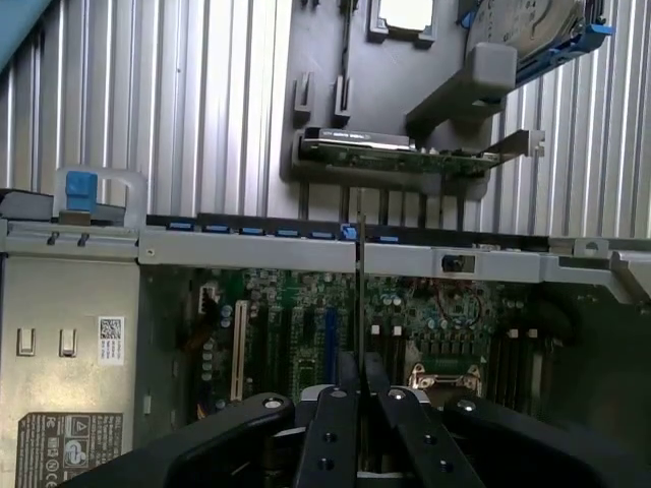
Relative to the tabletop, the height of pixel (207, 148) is 0 centimetres.
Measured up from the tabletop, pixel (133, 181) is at 13 centimetres.
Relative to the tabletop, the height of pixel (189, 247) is 17 centimetres.
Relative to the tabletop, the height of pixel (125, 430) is 16 centimetres.
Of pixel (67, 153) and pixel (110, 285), pixel (110, 285) is higher.
